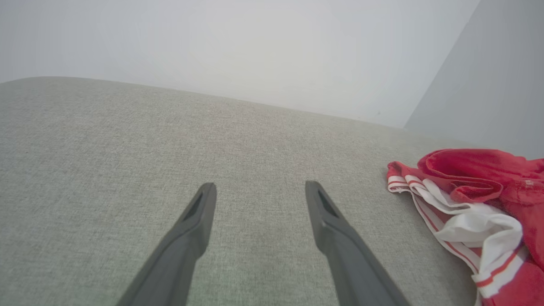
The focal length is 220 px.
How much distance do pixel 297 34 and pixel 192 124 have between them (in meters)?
0.36

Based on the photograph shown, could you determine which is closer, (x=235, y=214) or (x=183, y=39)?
(x=235, y=214)

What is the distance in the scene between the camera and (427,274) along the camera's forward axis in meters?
0.18

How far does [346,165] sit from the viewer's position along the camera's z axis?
27.4 centimetres

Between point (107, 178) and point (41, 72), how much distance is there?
56.3 cm

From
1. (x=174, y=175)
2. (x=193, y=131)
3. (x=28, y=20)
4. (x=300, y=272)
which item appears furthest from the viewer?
(x=28, y=20)

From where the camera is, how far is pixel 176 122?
0.936 ft

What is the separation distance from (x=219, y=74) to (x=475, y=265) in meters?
0.56

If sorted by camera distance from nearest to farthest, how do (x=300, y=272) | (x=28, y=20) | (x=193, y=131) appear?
(x=300, y=272) → (x=193, y=131) → (x=28, y=20)

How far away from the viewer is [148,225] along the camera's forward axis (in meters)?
0.17

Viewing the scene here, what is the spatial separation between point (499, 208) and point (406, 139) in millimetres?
212

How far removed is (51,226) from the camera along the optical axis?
0.15 m

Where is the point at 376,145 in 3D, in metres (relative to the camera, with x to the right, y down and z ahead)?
(0.154, -0.012, 0.334)

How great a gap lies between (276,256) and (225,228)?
0.04m

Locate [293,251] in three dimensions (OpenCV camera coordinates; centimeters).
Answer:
(1.7, 7.7, 17.5)

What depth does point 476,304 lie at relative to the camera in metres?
0.17

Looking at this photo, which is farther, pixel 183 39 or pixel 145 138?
pixel 183 39

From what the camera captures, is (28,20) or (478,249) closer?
(478,249)

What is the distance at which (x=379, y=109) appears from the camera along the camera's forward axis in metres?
0.64

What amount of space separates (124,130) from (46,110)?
11.8cm

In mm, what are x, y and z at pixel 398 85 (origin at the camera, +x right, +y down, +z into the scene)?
(340, -184, 604)

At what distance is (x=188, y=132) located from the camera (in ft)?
0.89

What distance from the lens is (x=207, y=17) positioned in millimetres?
475
